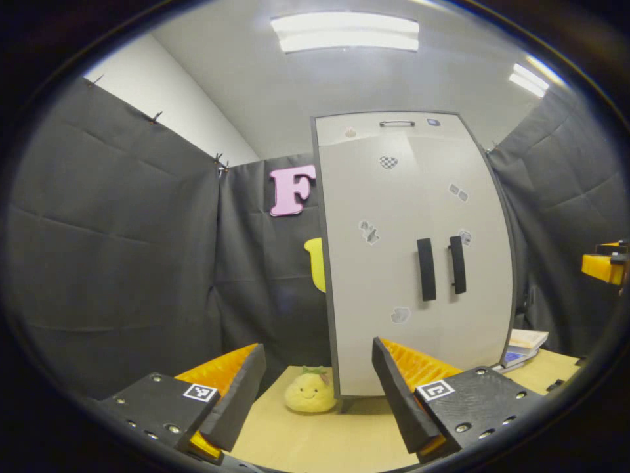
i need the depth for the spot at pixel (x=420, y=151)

Approximately 0.560 m

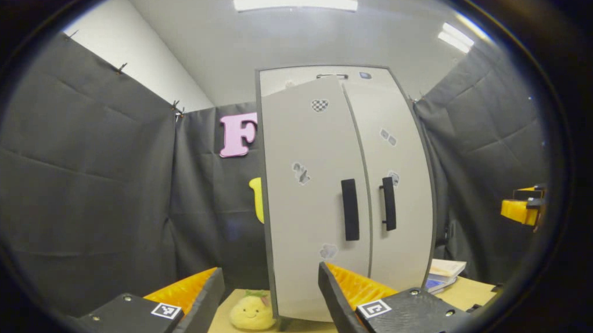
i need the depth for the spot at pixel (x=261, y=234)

Approximately 0.995 m

